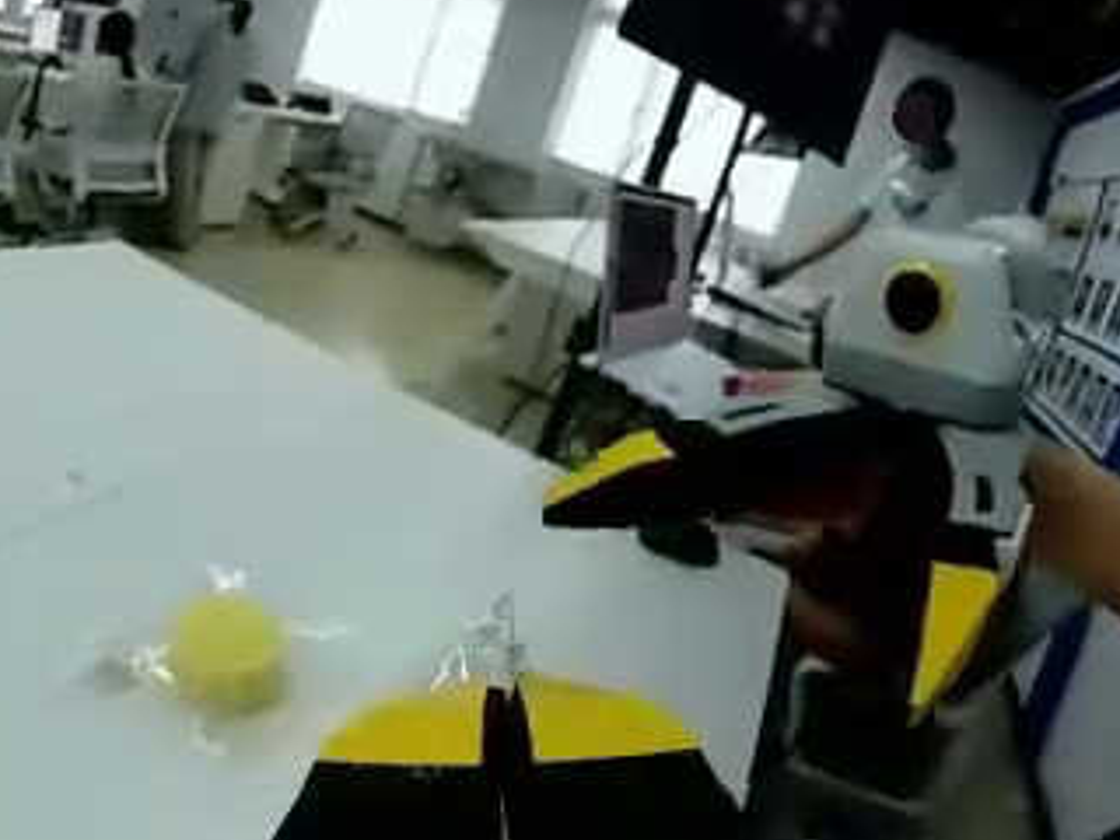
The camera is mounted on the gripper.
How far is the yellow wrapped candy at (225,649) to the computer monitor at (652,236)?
Straight line: 83.4cm.
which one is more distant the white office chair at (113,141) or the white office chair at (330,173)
The more distant is the white office chair at (330,173).
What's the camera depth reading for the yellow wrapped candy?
Estimated at 42.2cm.
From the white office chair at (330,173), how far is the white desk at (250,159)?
Looks like 72.2cm.
